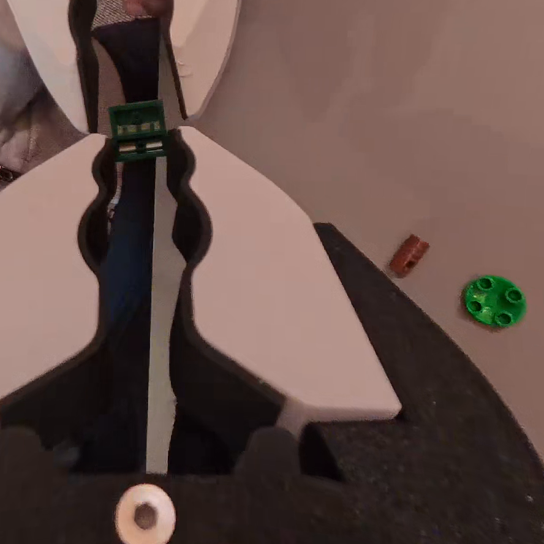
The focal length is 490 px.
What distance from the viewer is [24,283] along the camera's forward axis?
7.5cm

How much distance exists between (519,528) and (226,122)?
0.18 m

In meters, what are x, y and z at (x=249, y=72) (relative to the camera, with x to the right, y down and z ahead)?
(-0.011, -0.091, 0.214)

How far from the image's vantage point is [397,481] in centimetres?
6.7

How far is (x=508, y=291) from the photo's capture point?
0.18 metres

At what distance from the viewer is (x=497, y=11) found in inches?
7.30

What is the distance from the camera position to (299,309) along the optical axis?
0.08 meters

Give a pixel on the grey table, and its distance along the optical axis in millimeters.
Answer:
(389, 98), 196 millimeters

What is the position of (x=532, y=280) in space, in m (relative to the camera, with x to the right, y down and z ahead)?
(0.077, -0.001, 0.184)

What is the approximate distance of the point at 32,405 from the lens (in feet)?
0.21

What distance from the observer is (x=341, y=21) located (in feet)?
0.66

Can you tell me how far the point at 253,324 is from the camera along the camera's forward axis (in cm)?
7.9
